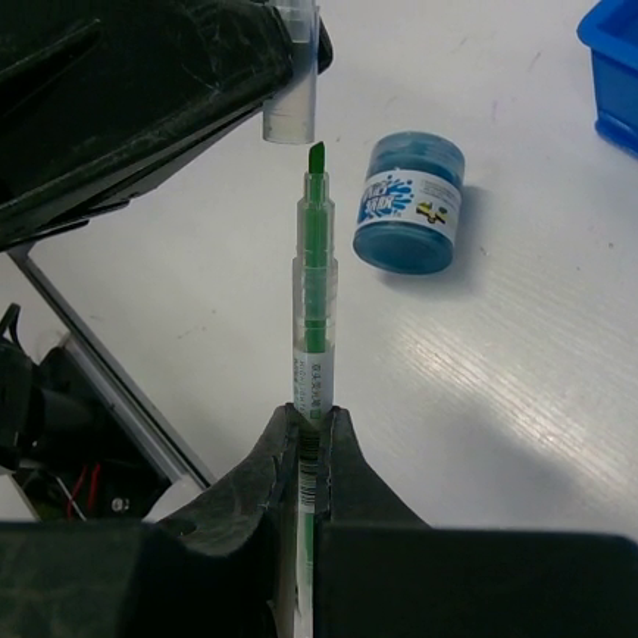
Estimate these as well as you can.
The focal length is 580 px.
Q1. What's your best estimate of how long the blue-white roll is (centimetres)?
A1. 8.8

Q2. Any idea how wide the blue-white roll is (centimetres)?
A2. 6.2

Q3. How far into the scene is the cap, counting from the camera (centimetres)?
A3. 10.7

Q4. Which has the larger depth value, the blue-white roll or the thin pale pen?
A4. blue-white roll

